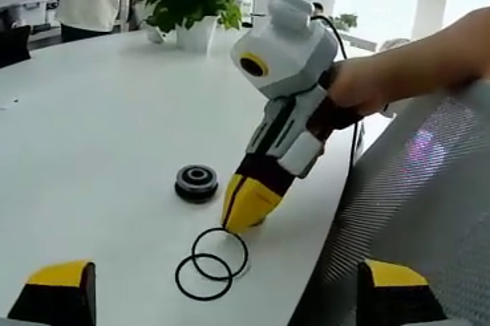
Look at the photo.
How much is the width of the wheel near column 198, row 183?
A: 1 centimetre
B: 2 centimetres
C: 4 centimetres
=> C: 4 centimetres
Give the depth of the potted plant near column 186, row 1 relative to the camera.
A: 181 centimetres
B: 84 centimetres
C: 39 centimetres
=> B: 84 centimetres
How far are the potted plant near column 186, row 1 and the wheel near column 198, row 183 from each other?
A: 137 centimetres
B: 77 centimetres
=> B: 77 centimetres
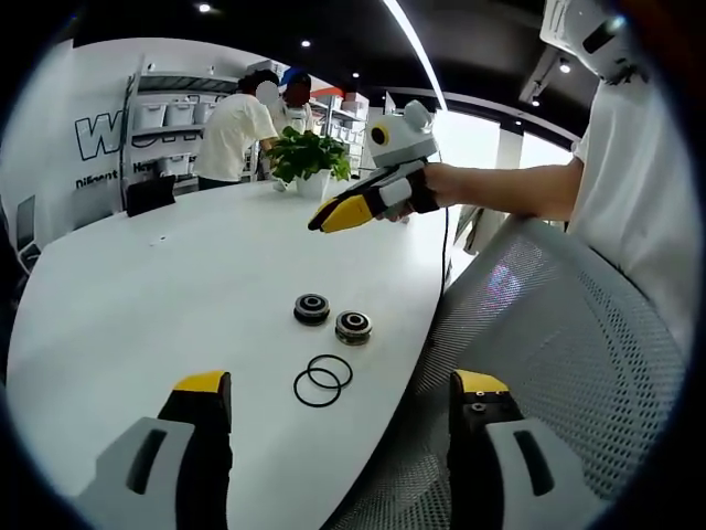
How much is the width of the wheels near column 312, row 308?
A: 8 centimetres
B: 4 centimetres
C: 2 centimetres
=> B: 4 centimetres
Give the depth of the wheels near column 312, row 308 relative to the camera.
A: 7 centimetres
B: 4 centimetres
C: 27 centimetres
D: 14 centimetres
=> C: 27 centimetres
